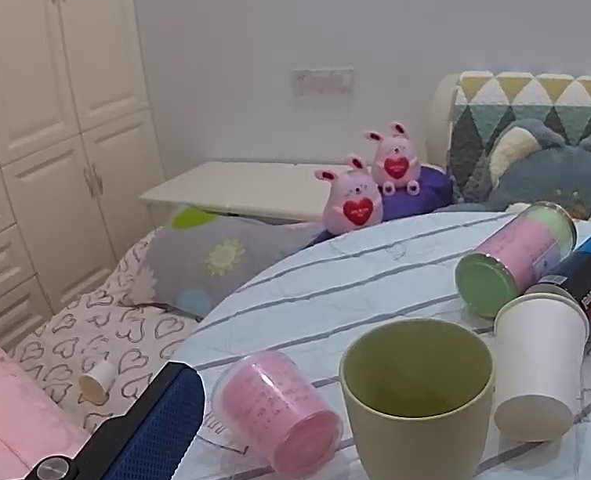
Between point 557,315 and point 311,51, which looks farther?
point 311,51

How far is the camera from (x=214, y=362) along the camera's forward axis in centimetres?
41.2

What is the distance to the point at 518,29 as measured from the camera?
1097 mm

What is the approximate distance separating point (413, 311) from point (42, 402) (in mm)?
697

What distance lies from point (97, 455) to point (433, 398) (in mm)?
225

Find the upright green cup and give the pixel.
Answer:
(417,417)

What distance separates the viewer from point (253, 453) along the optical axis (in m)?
0.313

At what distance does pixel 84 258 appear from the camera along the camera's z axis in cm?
191.4

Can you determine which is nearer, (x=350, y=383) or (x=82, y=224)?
(x=350, y=383)

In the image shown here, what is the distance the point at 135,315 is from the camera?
1331 millimetres

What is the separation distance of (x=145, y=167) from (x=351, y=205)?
1486 millimetres

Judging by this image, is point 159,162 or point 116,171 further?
point 159,162

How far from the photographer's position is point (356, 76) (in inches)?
56.91

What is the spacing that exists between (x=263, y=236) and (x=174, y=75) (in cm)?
101.5

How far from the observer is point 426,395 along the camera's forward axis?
26.5 centimetres

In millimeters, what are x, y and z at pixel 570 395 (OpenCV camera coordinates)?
(161, 97, 247)

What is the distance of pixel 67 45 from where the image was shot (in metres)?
1.682

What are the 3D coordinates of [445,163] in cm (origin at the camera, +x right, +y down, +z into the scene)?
(37.7, -19.6, 117.5)
